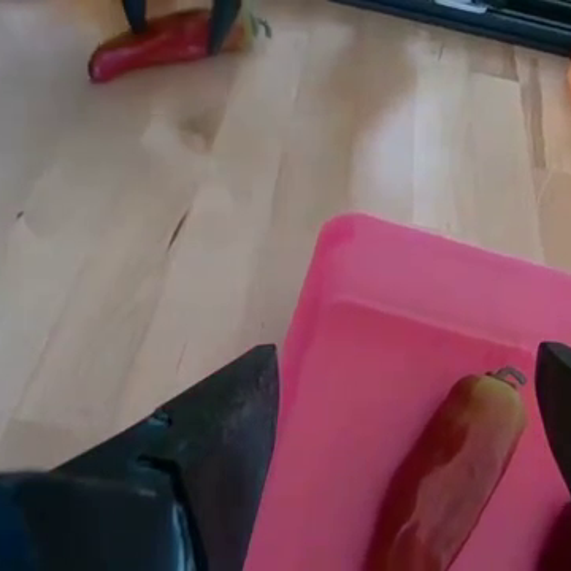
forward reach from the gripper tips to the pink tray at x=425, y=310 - 177 millimeters
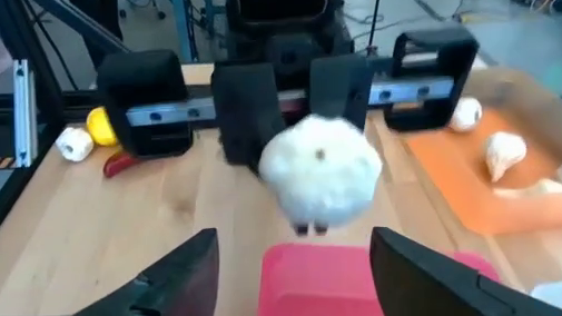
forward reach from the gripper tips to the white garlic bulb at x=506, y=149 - 327 millimeters
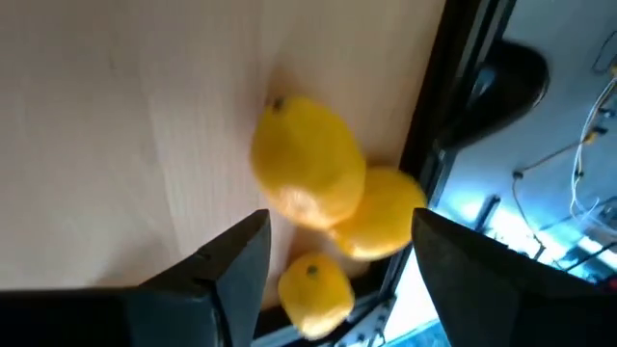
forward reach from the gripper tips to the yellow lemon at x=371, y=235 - 51 millimeters
